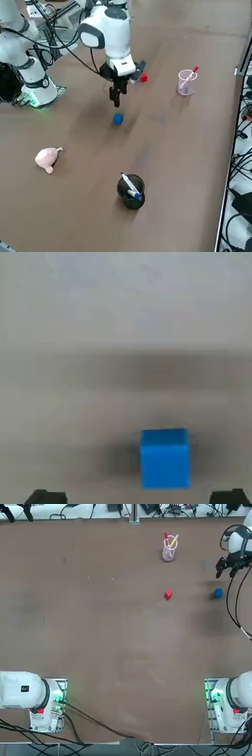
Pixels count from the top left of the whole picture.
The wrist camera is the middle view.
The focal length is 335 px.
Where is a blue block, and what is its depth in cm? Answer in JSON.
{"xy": [164, 457], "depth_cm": 23.8}
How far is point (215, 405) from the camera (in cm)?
26.9
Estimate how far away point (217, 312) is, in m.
0.252
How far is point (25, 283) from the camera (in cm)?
24.7
